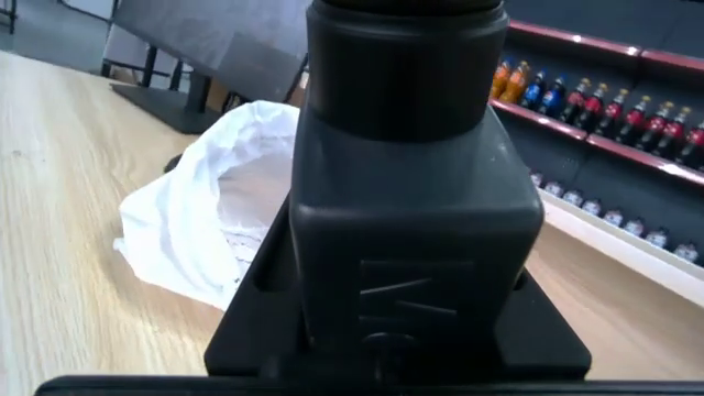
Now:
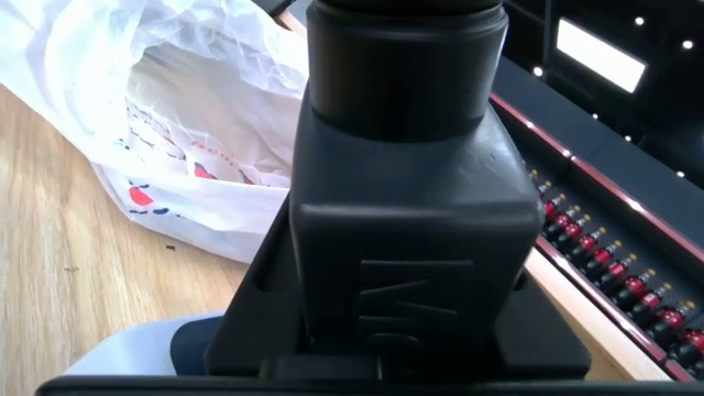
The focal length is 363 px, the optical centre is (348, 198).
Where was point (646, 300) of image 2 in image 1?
out of view
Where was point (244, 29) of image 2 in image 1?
[279, 126]
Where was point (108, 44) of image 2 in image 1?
[197, 201]
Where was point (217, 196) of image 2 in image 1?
hidden
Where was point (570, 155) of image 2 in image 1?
[637, 52]
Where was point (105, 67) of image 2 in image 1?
[202, 220]
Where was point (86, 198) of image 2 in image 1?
hidden
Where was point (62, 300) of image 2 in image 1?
out of view
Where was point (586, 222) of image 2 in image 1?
[685, 116]
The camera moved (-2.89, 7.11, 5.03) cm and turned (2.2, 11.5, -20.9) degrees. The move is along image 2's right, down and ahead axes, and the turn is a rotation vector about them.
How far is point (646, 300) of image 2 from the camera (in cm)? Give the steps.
In image 1: out of view, so can't triangulate
Depth by eye ≈ 149.5 cm
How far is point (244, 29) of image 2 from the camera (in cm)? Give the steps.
In image 1: (279, 126)
Lens distortion: small
Without the rotation = (279, 126) rotated by (-2.2, -11.5, 20.9) degrees = (232, 103)
Shift in y = 103 − 29 = 74 px
Pixels from centre = 103 − 198 = -95 px
Depth = (focal length × move down − pixels from centre × move ahead) / shift = (363 × 7.11 − (-95) × 5.03) / 74 = (2580.93 − (-477.85)) / 74 = 3058.78 / 74 = 41.3 cm
